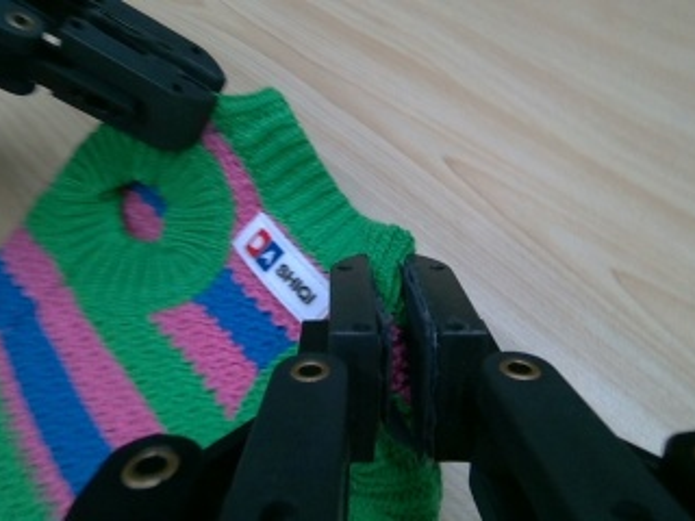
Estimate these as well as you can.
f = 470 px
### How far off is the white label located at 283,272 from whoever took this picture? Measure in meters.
0.140 meters

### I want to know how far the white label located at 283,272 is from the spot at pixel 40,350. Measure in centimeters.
7.6 centimeters

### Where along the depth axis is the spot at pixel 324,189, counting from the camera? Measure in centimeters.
15.5 centimeters

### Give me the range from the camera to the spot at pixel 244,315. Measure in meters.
0.140 meters

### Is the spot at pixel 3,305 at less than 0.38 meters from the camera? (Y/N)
Y

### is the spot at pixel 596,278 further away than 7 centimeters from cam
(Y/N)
Y

